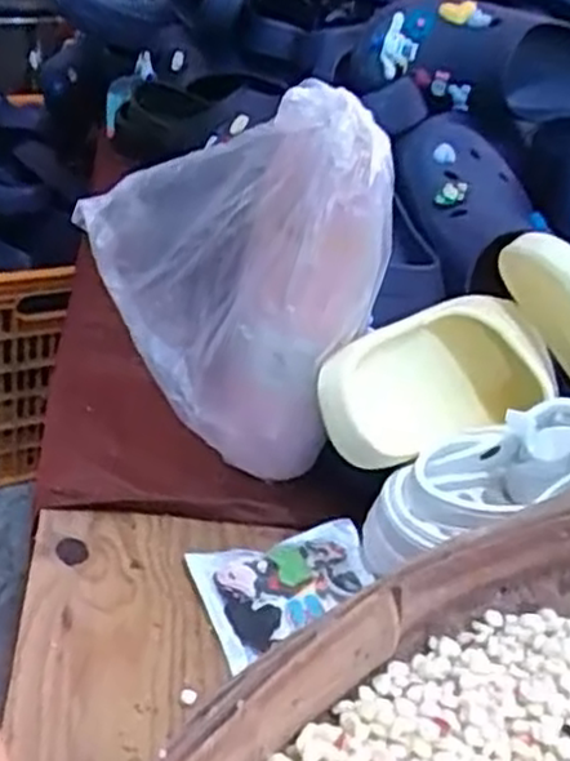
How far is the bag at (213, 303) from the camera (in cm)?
56.1
